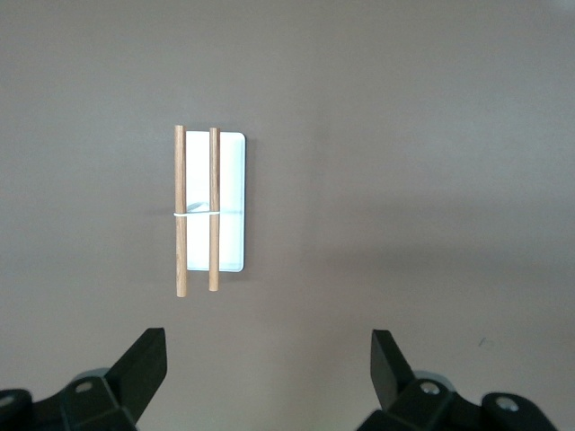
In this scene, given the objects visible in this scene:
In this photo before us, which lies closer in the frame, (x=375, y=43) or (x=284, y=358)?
(x=375, y=43)

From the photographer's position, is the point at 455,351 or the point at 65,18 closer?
the point at 65,18

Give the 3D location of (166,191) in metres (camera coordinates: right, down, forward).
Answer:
(-0.218, -0.049, 0.612)

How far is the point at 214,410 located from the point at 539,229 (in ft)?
2.282

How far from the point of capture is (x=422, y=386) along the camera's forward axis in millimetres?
107

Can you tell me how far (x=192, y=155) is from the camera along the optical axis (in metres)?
0.591

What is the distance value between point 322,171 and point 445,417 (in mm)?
527

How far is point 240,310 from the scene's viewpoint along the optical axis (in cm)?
64.5

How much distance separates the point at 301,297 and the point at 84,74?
0.538 meters

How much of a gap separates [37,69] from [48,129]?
9.9 centimetres

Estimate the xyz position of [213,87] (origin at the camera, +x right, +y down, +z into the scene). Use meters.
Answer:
(-0.130, -0.222, 0.584)

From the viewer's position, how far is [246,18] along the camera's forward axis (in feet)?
1.860

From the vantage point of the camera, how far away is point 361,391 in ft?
2.189

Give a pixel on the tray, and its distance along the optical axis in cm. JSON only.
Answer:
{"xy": [233, 180], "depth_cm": 60.1}

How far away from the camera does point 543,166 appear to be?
0.600 metres

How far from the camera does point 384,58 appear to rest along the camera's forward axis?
1.887 feet

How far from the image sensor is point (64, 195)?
24.19 inches

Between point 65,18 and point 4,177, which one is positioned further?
point 4,177
